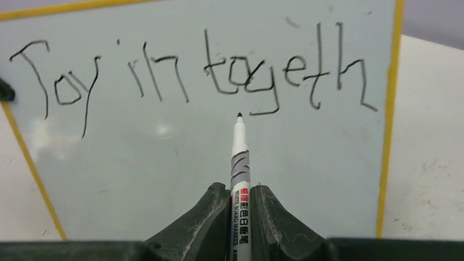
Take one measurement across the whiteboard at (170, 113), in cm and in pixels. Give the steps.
Physical span ~ 34.9 cm
Edge pixels: (7, 115), (392, 111)
Span in the image = sqrt((392 - 7)**2 + (115 - 111)**2) = 385 px
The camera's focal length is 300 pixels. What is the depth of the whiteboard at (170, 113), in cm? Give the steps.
Distance = focal length * physical span / span in the image = 300 * 34.9 / 385 = 27.2 cm
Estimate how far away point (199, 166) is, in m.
0.284
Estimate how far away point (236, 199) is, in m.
0.126
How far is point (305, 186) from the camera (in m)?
0.280
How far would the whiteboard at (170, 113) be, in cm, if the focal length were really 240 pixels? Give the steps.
Distance = focal length * physical span / span in the image = 240 * 34.9 / 385 = 21.8 cm
